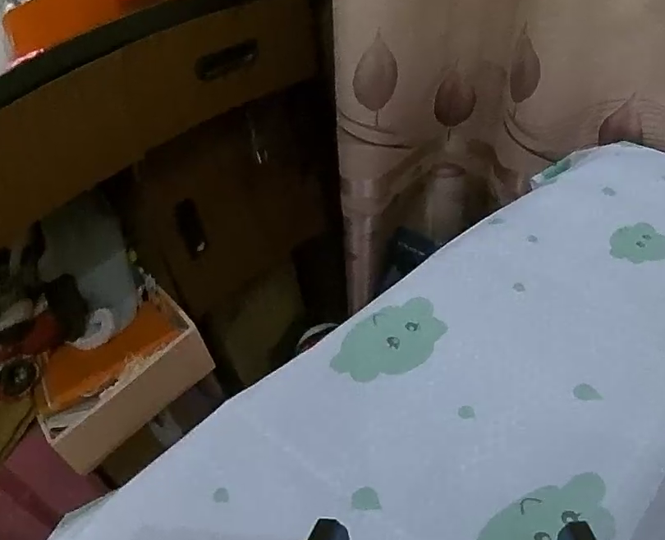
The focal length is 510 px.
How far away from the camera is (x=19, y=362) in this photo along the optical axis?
652mm

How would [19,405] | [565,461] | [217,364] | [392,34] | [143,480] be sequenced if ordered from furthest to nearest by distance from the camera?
[217,364]
[19,405]
[392,34]
[143,480]
[565,461]

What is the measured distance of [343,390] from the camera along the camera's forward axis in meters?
0.231

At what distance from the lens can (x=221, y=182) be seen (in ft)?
2.310

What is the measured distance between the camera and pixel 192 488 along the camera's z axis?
199 millimetres

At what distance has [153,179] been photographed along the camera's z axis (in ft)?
2.100

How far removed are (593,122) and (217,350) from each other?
0.647 metres

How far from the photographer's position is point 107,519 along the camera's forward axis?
0.637 ft

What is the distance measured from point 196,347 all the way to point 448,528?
619mm

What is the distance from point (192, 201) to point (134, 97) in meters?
0.192

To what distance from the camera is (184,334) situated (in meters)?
0.720

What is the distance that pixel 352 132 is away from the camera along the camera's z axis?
57.3 cm

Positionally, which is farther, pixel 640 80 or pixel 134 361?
pixel 134 361

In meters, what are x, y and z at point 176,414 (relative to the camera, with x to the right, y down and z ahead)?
(-0.250, 0.210, 0.742)

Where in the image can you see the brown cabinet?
[50,125]

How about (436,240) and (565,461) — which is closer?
(565,461)

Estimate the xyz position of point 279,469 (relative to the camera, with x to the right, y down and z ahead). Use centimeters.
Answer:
(-2.5, 8.2, 20.0)

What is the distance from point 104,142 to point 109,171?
35 mm
